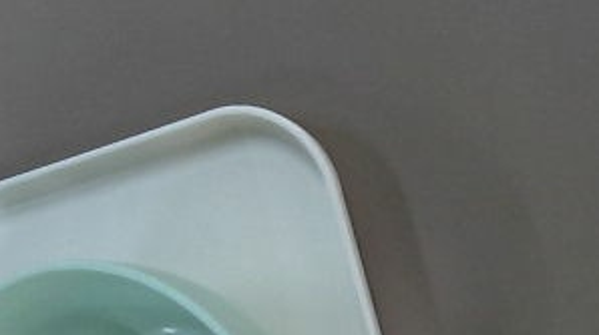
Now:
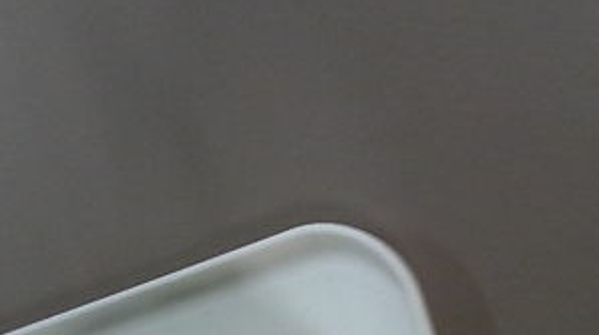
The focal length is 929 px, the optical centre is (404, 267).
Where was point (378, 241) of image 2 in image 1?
[300, 129]
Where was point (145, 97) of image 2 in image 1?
out of view
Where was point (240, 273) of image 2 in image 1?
[163, 155]
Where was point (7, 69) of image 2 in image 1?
out of view
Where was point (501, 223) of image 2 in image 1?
[420, 114]
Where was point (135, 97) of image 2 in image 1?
out of view
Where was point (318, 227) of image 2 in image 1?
[239, 109]
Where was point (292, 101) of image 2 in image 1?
out of view
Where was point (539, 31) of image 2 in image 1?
out of view
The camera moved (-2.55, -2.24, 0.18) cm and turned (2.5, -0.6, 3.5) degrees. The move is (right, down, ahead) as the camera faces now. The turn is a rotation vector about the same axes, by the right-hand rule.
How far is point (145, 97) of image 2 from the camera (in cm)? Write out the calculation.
In image 1: out of view, so can't triangulate
Depth ≈ 33.2 cm
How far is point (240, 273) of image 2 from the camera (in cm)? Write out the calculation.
In image 1: (163, 155)
Lens distortion: small
Corrected for the turn = (163, 155) rotated by (-2.5, 0.6, -3.5) degrees = (169, 211)
Shift in x = 169 - 240 = -71 px
Pixels from centre = 169 - 404 = -235 px
Depth = (focal length * move right - pixels from centre * move ahead) / shift = (929 * (-2.55) - (-235) * 0.18) / (-71) = (-2368.95 - (-42.3)) / (-71) = -2326.65 / (-71) = 32.8 cm
